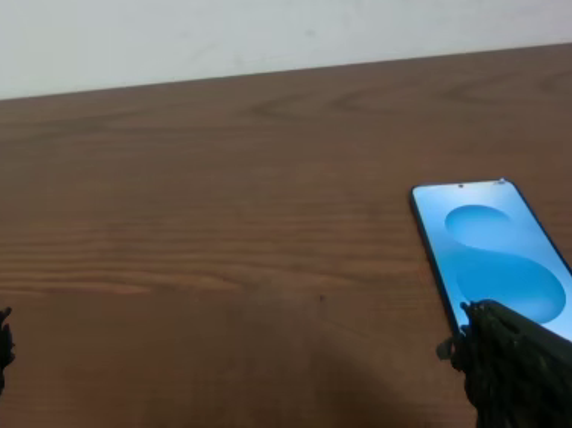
Q1. So is the phone left of the fingers, or right of them?
A1. Right.

Q2. how far do the fingers have to go forward to get to the phone
I need it in centimeters.
A2. 16.9 cm.

